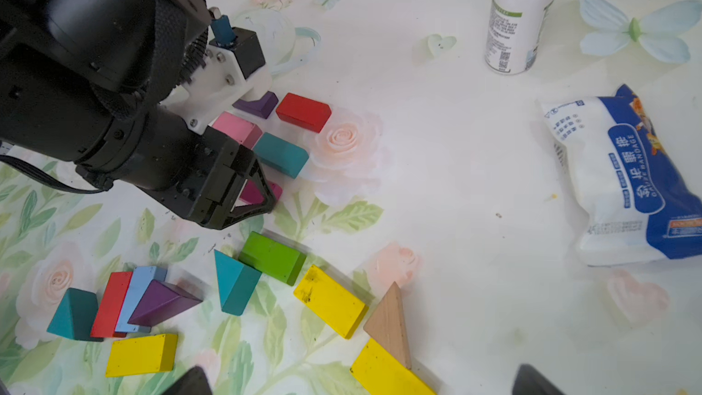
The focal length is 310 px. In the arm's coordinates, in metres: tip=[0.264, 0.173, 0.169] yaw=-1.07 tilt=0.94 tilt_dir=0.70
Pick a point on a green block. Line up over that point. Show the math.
Green block: pixel (274, 258)
Spot straight below the gripper: (411, 370)
Error right in the image: about -0.120 m
Error up in the image: about 0.084 m
Image right, in the arm's axes = (cos(yaw), sin(yaw)) = (cos(-1.07), sin(-1.07)) = (0.480, -0.877)
Image up, in the arm's axes = (-sin(yaw), cos(yaw)) = (0.877, 0.480)
Move = error right * image right + error up * image up = -0.120 * (0.480, -0.877) + 0.084 * (0.877, 0.480) = (0.016, 0.146) m
Goal = tip + move = (0.264, 0.173) + (0.016, 0.146) = (0.280, 0.319) m
Distance to move = sqrt(0.016^2 + 0.146^2) = 0.147 m
Lined up already (within 0.02 m)? 0.147 >= 0.02, so no
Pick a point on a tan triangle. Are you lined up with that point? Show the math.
Tan triangle: pixel (387, 329)
Spot straight below the gripper: (411, 370)
Error right in the image: about -0.014 m
Error up in the image: about 0.025 m
Image right, in the arm's axes = (cos(yaw), sin(yaw)) = (cos(-1.07), sin(-1.07)) = (0.480, -0.877)
Image up, in the arm's axes = (-sin(yaw), cos(yaw)) = (0.877, 0.480)
Move = error right * image right + error up * image up = -0.014 * (0.480, -0.877) + 0.025 * (0.877, 0.480) = (0.015, 0.024) m
Goal = tip + move = (0.264, 0.173) + (0.015, 0.024) = (0.279, 0.197) m
Distance to move = sqrt(0.015^2 + 0.024^2) = 0.028 m
Lined up (within 0.02 m)? 0.028 >= 0.02, so no
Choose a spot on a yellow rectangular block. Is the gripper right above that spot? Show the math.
Yellow rectangular block: pixel (139, 356)
Spot straight below the gripper: (411, 370)
Error right in the image: about -0.244 m
Error up in the image: about 0.007 m
Image right, in the arm's axes = (cos(yaw), sin(yaw)) = (cos(-1.07), sin(-1.07)) = (0.480, -0.877)
Image up, in the arm's axes = (-sin(yaw), cos(yaw)) = (0.877, 0.480)
Move = error right * image right + error up * image up = -0.244 * (0.480, -0.877) + 0.007 * (0.877, 0.480) = (-0.111, 0.217) m
Goal = tip + move = (0.264, 0.173) + (-0.111, 0.217) = (0.153, 0.390) m
Distance to move = sqrt((-0.111)^2 + 0.217^2) = 0.244 m
Lined up (within 0.02 m)? 0.244 >= 0.02, so no
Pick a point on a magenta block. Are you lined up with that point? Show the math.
Magenta block: pixel (167, 300)
Spot straight below the gripper: (411, 370)
Error right in the image: about -0.217 m
Error up in the image: about 0.050 m
Image right, in the arm's axes = (cos(yaw), sin(yaw)) = (cos(-1.07), sin(-1.07)) = (0.480, -0.877)
Image up, in the arm's axes = (-sin(yaw), cos(yaw)) = (0.877, 0.480)
Move = error right * image right + error up * image up = -0.217 * (0.480, -0.877) + 0.050 * (0.877, 0.480) = (-0.060, 0.214) m
Goal = tip + move = (0.264, 0.173) + (-0.060, 0.214) = (0.204, 0.387) m
Distance to move = sqrt((-0.060)^2 + 0.214^2) = 0.222 m
Lined up (within 0.02 m)? 0.222 >= 0.02, so no
